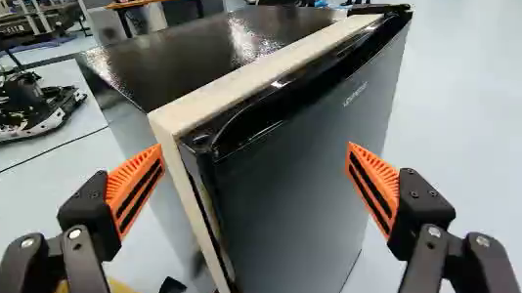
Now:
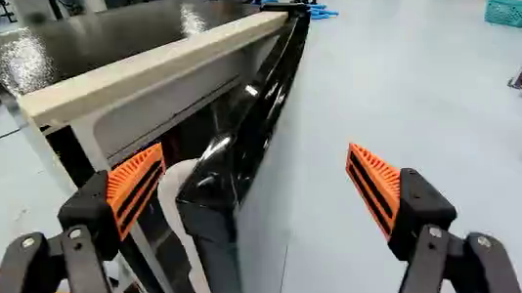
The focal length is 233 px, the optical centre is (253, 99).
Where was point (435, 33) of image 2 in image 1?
[517, 32]
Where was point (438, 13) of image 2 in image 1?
[518, 8]
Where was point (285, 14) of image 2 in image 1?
[382, 16]
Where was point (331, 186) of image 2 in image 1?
hidden
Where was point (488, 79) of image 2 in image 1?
out of view
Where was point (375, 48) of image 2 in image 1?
[445, 50]
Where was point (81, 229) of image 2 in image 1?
on the gripper
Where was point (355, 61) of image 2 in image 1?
[421, 65]
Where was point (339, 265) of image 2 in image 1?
out of view
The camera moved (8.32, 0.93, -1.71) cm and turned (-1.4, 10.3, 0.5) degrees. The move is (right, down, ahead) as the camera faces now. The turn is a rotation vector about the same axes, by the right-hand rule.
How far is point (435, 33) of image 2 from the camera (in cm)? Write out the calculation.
In image 1: (517, 32)
Lens distortion: too large to triangulate
Depth: about 280.4 cm
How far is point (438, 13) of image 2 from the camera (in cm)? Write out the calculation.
In image 1: (518, 8)
Lens distortion: too large to triangulate
Depth: about 365.1 cm
